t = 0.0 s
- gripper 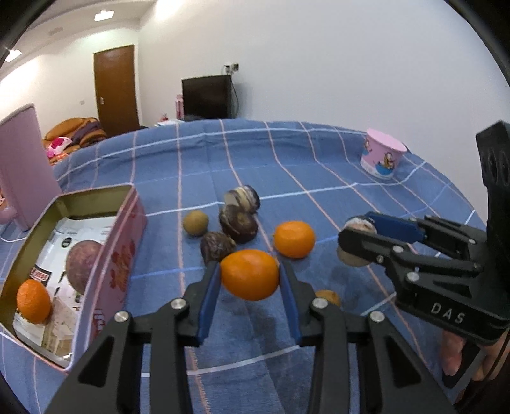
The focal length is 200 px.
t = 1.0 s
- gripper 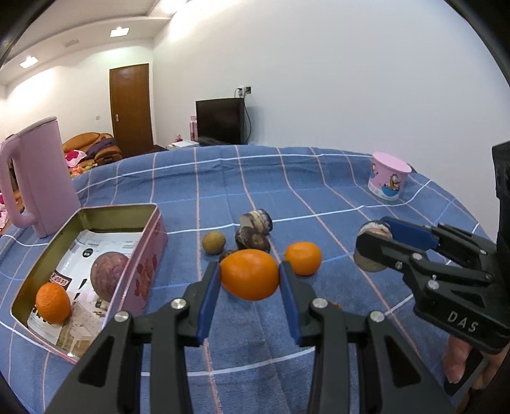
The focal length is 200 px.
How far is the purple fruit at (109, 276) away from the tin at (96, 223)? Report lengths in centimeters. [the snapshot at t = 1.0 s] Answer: 15.7
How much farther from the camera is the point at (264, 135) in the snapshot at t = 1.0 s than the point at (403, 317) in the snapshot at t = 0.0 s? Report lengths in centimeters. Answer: 141.2
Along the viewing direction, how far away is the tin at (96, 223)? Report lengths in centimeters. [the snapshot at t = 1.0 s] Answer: 23.1
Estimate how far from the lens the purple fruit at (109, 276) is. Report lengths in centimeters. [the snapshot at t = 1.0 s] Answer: 13.1
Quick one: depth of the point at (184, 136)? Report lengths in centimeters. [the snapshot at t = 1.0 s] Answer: 269.4
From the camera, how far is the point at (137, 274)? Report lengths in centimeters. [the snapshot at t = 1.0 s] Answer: 14.9
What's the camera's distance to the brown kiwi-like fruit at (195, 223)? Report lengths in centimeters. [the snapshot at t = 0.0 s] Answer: 19.2
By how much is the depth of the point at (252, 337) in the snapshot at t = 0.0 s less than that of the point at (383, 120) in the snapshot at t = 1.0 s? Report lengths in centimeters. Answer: 64.9
